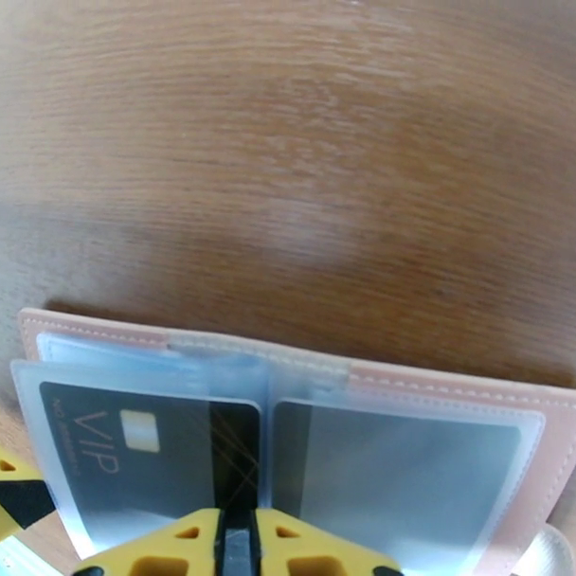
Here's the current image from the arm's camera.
How far away does the card holder at 471,457 sit from the point where this was shot?
2.9 inches
what's the in-plane offset to the card holder at 471,457 from the tool tip's line
right: 1.8 inches, up: 0.9 inches
